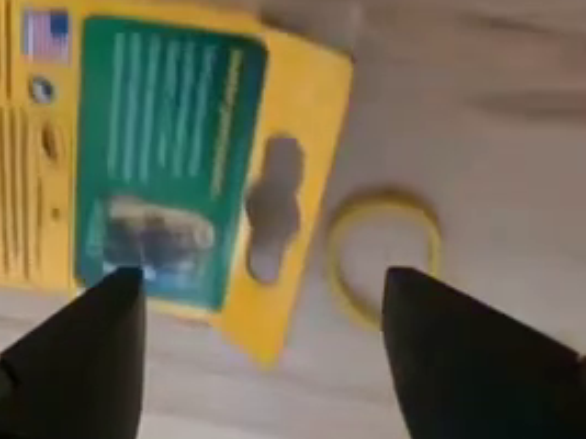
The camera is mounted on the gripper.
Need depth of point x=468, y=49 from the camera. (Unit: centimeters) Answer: Approximately 13.3 cm.
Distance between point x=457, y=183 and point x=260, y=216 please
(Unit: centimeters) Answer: I'd say 4.1 cm.
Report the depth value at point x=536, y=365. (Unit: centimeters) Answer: Approximately 7.9 cm.
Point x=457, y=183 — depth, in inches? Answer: Maybe 5.8 in.
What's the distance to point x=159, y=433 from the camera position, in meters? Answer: It's 0.196 m away.
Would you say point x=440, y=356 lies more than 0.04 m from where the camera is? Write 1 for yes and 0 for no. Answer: 1
